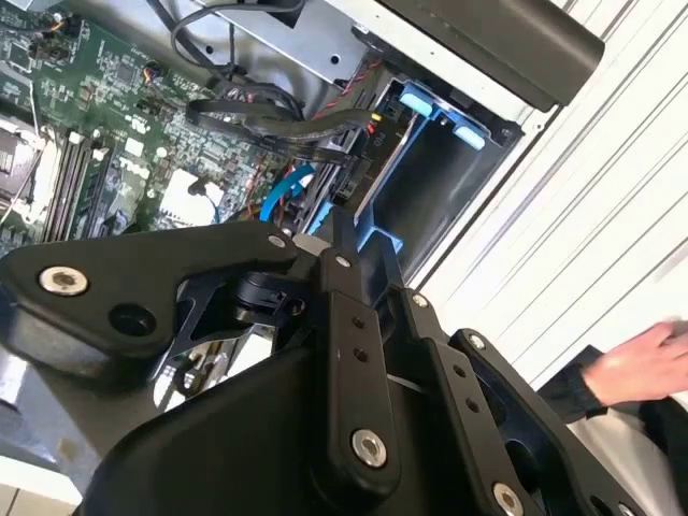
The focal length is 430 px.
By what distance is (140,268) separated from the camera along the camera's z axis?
3.13 inches

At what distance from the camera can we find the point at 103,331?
0.212 feet

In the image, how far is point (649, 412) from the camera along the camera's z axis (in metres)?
0.80

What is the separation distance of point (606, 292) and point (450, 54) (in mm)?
357

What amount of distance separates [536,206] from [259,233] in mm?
346

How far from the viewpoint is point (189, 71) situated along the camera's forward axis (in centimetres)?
33.9

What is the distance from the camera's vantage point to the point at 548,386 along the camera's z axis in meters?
0.62

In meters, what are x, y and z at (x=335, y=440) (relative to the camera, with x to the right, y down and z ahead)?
(-0.001, 0.027, 0.063)

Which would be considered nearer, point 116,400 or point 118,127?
point 116,400

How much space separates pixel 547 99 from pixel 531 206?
8.51 inches

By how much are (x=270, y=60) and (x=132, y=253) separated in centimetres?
29.8

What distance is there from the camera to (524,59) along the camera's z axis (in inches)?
7.20

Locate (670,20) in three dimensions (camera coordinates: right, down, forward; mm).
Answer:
(241, -173, 311)

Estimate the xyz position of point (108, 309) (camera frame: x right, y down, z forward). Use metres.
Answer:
(-0.038, 0.009, 0.069)

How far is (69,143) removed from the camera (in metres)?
0.35

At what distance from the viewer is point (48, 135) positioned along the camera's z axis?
35.8 cm

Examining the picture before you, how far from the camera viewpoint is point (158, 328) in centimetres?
7.0

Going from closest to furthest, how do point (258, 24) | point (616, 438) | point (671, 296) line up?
point (258, 24), point (671, 296), point (616, 438)

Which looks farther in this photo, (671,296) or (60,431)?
(671,296)

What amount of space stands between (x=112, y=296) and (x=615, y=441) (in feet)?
3.04

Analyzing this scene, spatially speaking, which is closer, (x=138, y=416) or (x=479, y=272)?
(x=138, y=416)

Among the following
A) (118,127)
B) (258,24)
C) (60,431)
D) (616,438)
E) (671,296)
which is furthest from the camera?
(616,438)

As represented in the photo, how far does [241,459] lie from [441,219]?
21.3 centimetres
